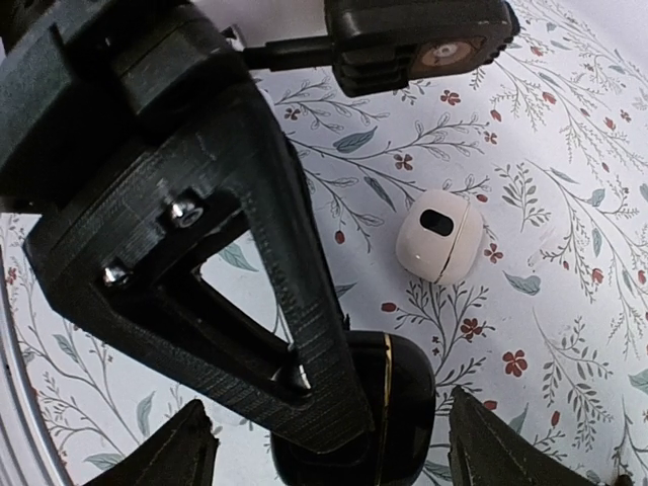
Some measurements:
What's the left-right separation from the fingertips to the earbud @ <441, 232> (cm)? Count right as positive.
6.1
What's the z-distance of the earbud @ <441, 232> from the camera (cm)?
17.7
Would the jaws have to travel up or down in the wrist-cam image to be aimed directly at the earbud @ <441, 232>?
up
